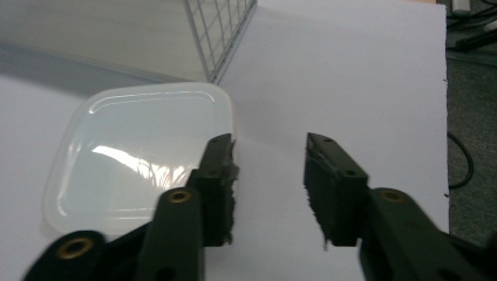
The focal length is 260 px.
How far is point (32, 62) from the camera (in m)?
0.32
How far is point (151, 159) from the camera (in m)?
0.18
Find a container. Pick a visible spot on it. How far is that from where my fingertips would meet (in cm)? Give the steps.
Where the fingertips would meet: pixel (268, 155), depth ~ 11.2 cm
Container: pixel (141, 158), depth ~ 17.7 cm
Ahead = object depth - fingertip depth = 17.7 - 11.2 = 6.5 cm
Right of the fingertips ~ -8.3 cm
Down from the fingertips ~ 0.6 cm
Total distance = sqrt(ahead**2 + right**2 + down**2) = sqrt(6.5**2 + (-8.3)**2 + 0.6**2) = 10.6 cm
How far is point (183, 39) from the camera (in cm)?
29.9
